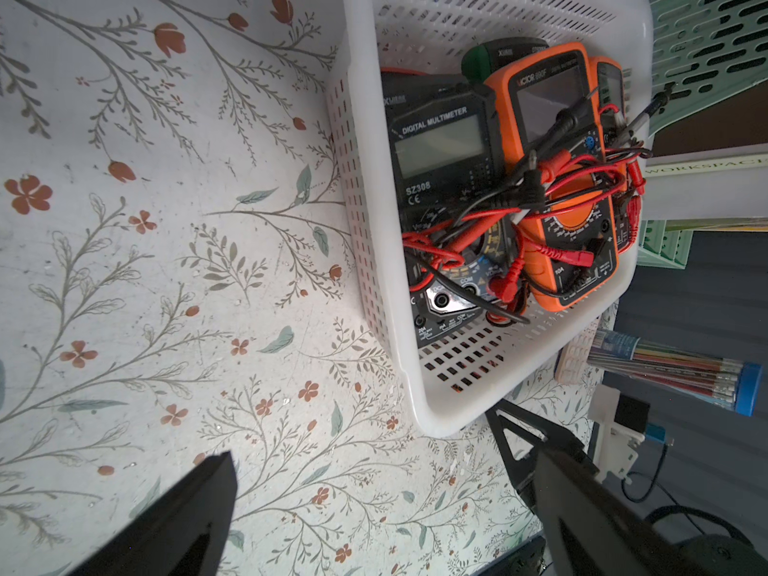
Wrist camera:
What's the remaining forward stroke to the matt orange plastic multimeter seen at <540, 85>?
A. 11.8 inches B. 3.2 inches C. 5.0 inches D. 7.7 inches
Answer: D
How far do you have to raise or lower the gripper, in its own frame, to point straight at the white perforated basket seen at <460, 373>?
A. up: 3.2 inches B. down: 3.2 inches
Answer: B
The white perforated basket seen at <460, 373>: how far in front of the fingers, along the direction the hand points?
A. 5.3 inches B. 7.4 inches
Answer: A
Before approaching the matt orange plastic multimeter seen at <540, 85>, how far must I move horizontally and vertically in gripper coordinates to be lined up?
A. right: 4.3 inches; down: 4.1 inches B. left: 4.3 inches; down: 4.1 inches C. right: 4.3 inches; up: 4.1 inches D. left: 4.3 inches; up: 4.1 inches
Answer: C
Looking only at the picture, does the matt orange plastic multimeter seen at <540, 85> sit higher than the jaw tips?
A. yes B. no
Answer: A
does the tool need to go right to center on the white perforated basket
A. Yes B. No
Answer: A
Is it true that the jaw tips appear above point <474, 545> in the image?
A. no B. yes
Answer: B
